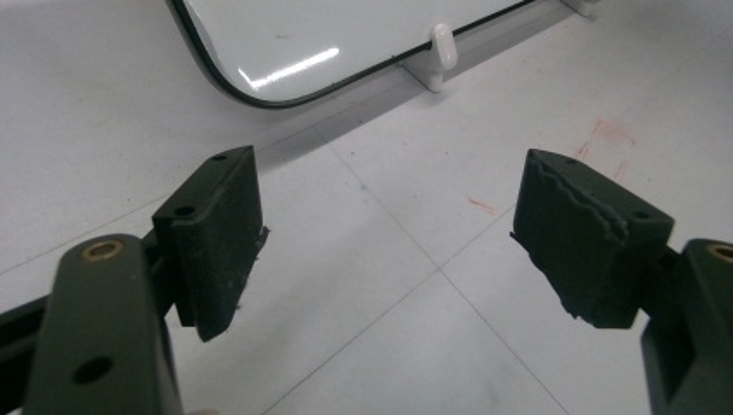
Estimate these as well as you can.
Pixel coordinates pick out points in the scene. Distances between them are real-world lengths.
Work out how far the point at [42, 76] is from the point at [189, 225].
=> From the point at [42, 76] to the point at [189, 225] it is 0.170 metres.
depth check: the point at [683, 184] beyond the point at [189, 225]?
=> Yes.
is the point at [607, 310] behind the point at [191, 165] depth-wise
=> No.
Could you estimate how far the point at [42, 76] is from the camera?
=> Relative to the camera, the point at [42, 76] sits at a depth of 0.175 metres.
